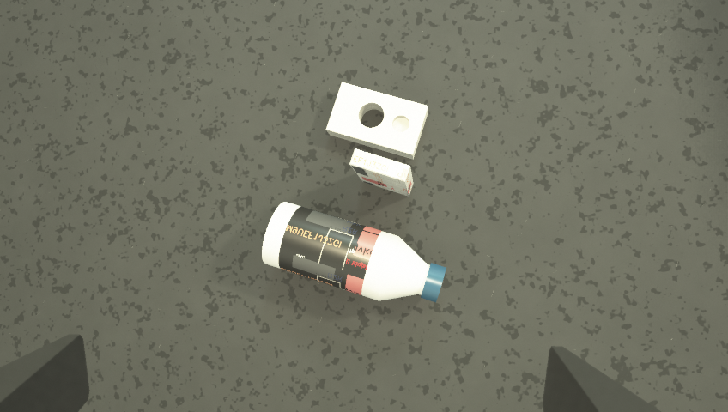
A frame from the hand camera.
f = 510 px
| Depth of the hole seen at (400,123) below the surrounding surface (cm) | 0.7 cm |
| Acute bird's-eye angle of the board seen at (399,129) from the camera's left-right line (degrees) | 18 deg |
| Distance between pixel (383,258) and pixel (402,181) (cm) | 6.4 cm |
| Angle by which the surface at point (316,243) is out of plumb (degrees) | 85 deg |
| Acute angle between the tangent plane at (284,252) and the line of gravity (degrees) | 63 deg |
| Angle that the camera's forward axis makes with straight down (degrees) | 10 deg |
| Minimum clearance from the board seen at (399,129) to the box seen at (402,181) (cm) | 2.0 cm |
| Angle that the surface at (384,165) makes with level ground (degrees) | 0 deg |
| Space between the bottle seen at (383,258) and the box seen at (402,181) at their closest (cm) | 3.8 cm |
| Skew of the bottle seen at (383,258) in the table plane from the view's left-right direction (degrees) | 17 deg |
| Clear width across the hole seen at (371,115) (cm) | 2.3 cm |
